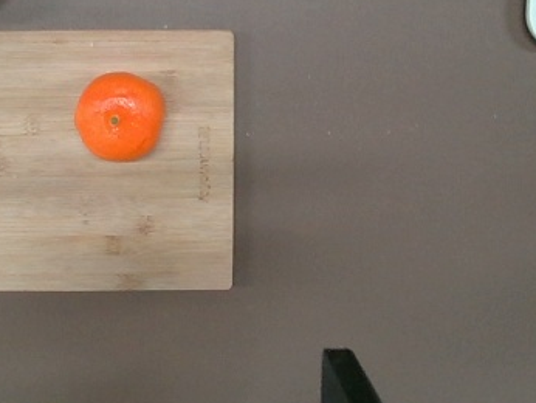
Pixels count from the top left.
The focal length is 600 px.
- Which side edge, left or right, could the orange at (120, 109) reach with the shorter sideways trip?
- left
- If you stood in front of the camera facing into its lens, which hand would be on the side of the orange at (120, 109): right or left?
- right
